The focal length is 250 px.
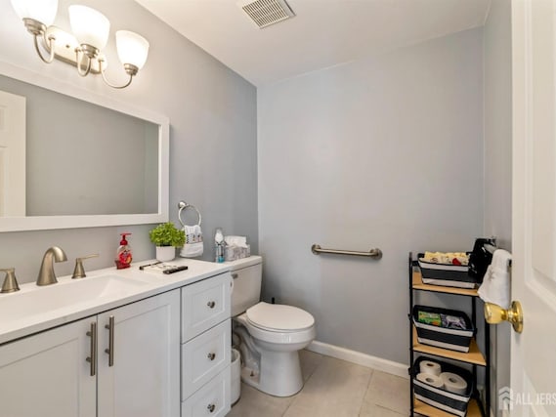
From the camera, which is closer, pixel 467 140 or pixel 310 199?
pixel 467 140

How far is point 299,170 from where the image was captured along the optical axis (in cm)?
213

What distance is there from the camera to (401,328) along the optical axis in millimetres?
1737

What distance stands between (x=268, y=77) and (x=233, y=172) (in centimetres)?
89

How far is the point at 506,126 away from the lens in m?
1.09

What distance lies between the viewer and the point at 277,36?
5.47 ft

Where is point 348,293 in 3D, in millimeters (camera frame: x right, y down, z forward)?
(555, 665, 1929)

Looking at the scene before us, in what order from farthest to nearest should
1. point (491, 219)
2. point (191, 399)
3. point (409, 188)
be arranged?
point (409, 188)
point (491, 219)
point (191, 399)

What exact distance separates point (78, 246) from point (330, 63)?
6.62 ft

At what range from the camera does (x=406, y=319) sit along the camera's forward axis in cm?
172

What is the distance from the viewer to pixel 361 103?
187 cm

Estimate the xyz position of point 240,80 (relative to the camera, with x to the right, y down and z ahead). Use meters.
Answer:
(-0.31, -1.10, 2.17)

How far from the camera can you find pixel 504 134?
1117 millimetres

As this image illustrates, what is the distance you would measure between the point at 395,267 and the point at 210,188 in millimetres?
1454

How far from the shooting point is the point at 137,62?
1302mm

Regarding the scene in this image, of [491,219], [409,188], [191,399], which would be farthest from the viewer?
[409,188]

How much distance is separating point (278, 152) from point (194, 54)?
0.94m

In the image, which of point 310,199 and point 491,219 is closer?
point 491,219

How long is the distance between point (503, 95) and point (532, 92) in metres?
0.92

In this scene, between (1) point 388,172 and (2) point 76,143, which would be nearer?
(2) point 76,143

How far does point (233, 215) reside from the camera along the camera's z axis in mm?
2051

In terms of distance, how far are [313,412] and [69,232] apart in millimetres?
1600

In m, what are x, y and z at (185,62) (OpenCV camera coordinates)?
(-0.61, -0.98, 1.70)
